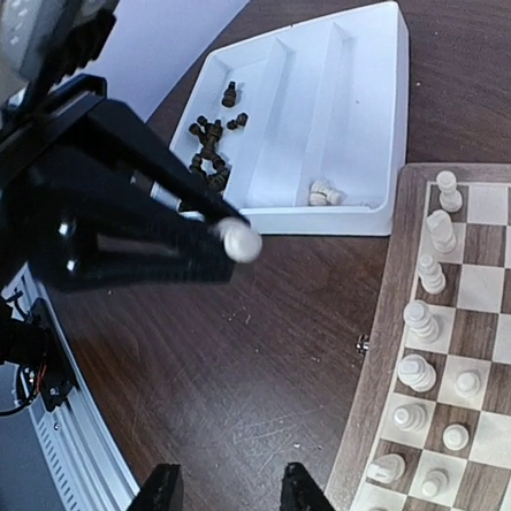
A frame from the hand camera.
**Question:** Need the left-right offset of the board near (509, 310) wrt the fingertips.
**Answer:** It comes to 177 mm to the right.

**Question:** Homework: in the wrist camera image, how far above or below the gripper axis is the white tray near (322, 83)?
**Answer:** It's 122 mm up.

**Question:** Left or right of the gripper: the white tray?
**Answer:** Should be right.

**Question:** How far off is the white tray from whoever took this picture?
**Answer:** Depth: 370 mm.

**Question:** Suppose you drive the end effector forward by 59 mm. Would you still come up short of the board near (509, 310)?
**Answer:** yes

